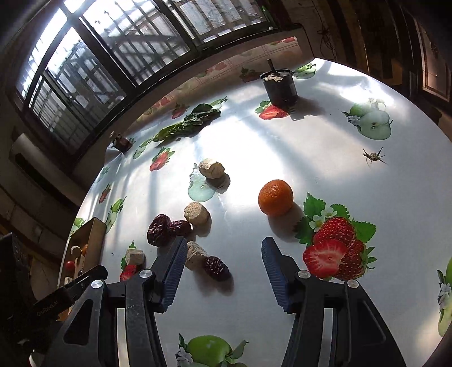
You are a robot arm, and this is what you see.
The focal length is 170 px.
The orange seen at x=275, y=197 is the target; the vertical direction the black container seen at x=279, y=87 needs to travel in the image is down.
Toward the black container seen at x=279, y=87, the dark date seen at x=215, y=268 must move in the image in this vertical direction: up.
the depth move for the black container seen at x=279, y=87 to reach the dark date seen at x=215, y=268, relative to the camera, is closer
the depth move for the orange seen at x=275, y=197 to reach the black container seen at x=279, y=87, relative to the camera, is farther
